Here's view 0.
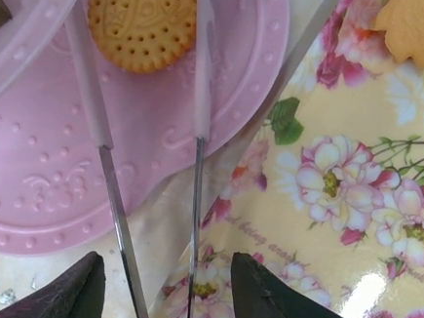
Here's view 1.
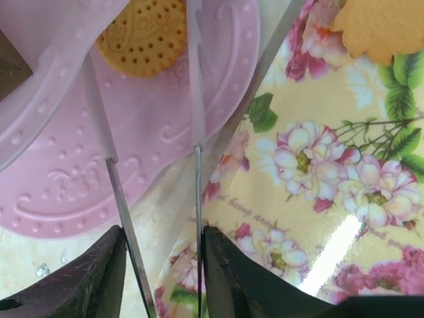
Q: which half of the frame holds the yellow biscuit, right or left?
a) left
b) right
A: a
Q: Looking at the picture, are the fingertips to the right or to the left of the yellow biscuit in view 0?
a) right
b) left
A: a
